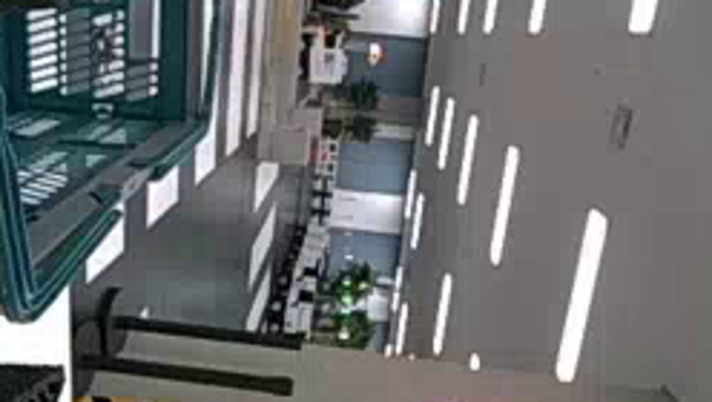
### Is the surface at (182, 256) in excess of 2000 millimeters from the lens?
yes

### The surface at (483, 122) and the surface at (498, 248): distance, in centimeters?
208.2 centimeters

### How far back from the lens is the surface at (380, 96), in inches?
466.4 inches

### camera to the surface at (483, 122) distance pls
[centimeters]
814.8 centimeters

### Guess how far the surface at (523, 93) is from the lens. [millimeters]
6452 millimeters

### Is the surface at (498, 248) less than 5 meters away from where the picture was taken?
no

